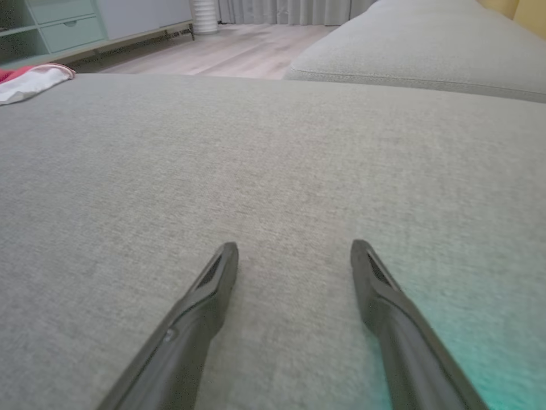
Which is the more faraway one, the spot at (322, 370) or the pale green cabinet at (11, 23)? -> The pale green cabinet at (11, 23)
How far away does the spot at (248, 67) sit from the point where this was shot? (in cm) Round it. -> Approx. 197 centimetres
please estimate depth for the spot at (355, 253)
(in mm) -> Approx. 96 millimetres
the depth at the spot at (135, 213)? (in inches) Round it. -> Approx. 5 inches
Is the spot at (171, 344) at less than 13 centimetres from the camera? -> Yep
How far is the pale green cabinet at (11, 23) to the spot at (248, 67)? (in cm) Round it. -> Approx. 135 centimetres
